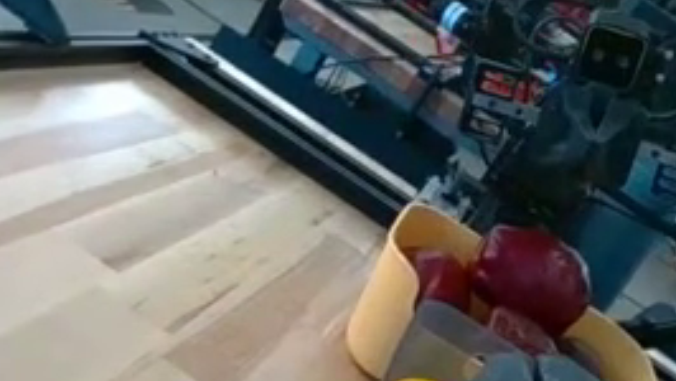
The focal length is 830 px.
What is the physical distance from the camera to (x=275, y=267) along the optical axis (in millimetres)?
570

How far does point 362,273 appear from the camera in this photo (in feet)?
2.108

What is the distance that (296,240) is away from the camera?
0.629 metres

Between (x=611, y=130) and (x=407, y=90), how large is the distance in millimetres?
1239

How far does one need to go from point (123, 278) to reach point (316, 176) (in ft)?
1.101

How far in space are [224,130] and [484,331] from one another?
387 millimetres

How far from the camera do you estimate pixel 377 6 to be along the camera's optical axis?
2.426 meters

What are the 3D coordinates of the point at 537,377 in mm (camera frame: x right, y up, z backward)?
(24, -22, -94)

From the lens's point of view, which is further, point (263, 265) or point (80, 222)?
point (263, 265)

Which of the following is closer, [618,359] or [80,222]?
[80,222]

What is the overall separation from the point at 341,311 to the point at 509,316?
0.121 metres

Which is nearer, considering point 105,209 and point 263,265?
point 105,209

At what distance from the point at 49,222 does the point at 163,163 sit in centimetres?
15.9

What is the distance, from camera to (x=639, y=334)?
2.357 feet

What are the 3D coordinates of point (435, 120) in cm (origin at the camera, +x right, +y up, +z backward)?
(21.6, 14.9, -178.5)

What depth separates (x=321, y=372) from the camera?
481 millimetres

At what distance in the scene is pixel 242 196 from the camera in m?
0.650

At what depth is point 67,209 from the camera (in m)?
0.497

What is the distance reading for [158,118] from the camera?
70.2 cm

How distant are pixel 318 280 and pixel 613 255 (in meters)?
0.225

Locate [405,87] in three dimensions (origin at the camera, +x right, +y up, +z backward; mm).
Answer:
(150, 217, -1782)
